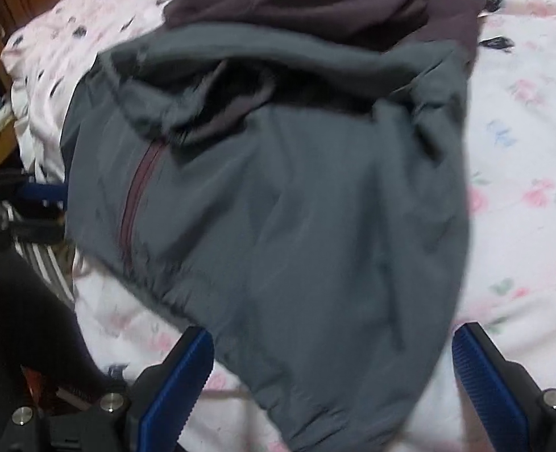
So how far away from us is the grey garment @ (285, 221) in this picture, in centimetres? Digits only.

13.3

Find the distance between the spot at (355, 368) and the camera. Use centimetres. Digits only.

10.8

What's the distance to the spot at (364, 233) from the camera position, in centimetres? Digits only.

12.5

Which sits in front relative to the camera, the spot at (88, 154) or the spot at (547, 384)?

spot at (547, 384)

